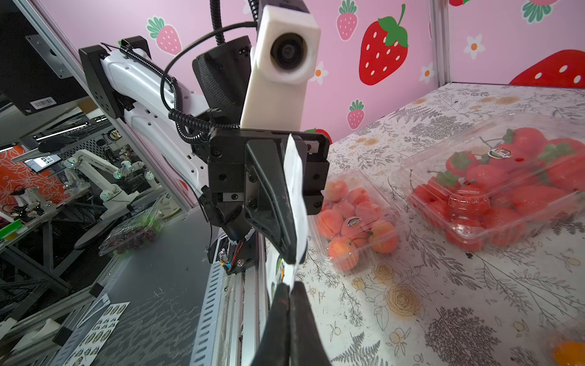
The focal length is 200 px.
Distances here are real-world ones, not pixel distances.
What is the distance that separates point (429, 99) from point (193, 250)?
0.831 m

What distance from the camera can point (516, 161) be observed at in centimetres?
24.6

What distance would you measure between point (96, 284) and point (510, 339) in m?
0.867

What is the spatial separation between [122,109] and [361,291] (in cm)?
47.9

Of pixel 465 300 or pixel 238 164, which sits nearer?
pixel 238 164

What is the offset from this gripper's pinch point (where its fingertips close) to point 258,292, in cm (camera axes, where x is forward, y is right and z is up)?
(27.2, -5.5, -13.9)

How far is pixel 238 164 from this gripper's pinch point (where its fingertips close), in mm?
100

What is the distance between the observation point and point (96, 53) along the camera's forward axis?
30.9 cm

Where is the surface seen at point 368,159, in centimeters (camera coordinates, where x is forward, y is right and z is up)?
(54.7, 21.3, 5.0)

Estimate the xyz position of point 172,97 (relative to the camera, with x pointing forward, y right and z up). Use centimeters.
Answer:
(32.0, -18.2, 11.8)

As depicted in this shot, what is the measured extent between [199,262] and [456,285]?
19.47 inches

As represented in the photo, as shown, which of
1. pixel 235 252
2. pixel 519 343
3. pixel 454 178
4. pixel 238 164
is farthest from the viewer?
pixel 235 252

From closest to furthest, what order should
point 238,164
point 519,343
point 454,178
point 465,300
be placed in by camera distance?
point 238,164 → point 519,343 → point 465,300 → point 454,178

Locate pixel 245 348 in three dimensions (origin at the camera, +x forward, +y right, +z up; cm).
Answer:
(30.0, -6.4, -23.1)

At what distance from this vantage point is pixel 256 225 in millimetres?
159

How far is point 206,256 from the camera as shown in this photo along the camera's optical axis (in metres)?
0.505

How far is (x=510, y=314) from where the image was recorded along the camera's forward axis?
21.1 centimetres

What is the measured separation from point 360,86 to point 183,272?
756 millimetres

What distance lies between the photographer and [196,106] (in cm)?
33.5

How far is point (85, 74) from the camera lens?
33.6 cm

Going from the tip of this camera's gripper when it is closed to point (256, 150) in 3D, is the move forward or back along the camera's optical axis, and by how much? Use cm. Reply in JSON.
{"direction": "forward", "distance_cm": 4.9}

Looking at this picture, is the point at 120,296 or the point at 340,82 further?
the point at 340,82

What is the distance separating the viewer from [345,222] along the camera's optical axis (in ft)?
1.071

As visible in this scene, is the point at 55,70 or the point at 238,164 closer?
the point at 238,164

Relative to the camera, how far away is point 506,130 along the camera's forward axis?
0.308 metres

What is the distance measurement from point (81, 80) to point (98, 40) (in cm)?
11.1

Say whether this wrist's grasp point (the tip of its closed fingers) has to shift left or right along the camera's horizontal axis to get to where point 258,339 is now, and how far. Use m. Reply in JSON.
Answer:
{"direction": "left", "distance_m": 0.046}
